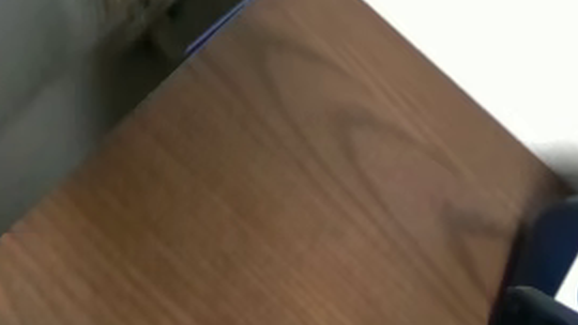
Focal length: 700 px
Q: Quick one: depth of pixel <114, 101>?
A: approx. 0.149 m
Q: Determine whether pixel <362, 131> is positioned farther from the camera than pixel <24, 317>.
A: yes
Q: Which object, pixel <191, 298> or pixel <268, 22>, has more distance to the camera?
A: pixel <268, 22>
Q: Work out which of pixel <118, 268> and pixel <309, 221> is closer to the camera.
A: pixel <118, 268>
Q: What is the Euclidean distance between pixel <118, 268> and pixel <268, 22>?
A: approx. 0.215 m
